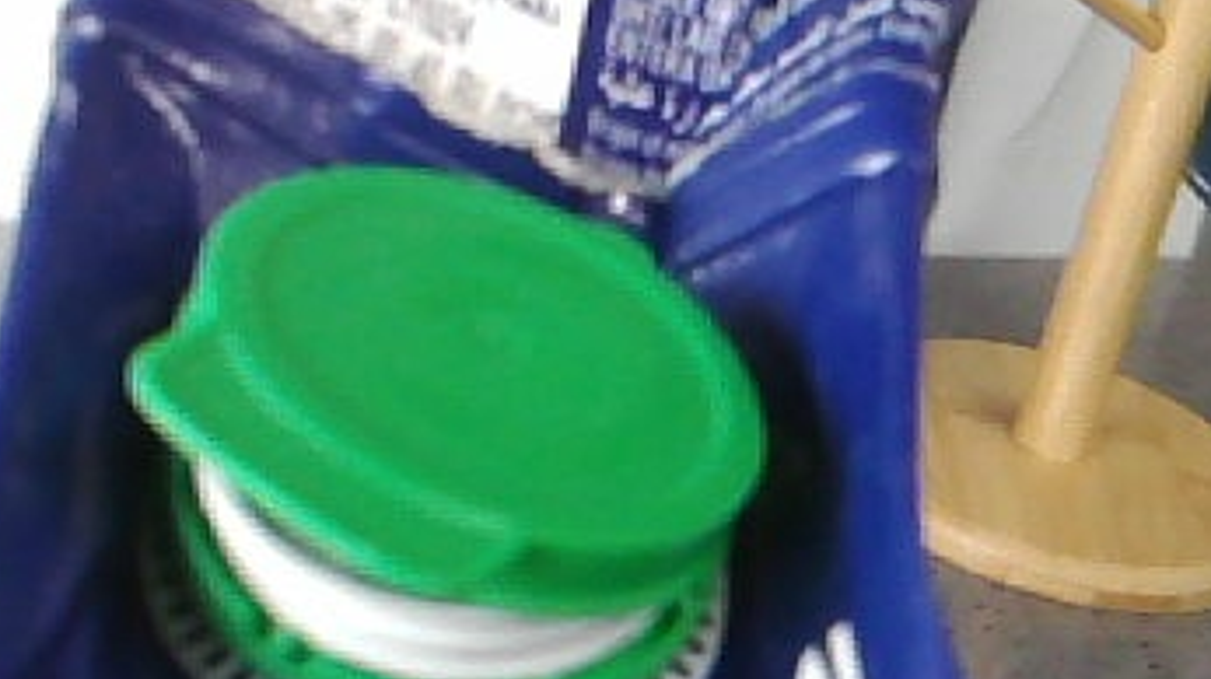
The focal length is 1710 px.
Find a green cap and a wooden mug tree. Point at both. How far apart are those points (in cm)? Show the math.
Green cap: pixel (439, 372), depth ≈ 7.9 cm
Wooden mug tree: pixel (1076, 484), depth ≈ 49.1 cm
Gap in the image plane ≈ 17.2 cm
Depth gap = 49.1 − 7.9 = 41.2 cm
Total distance = √(gap in the image plane² + depth gap²) = √(17.2² + 41.2²) = 44.6 cm
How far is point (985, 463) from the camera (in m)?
0.495
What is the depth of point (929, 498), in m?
0.477
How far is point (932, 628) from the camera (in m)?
0.076
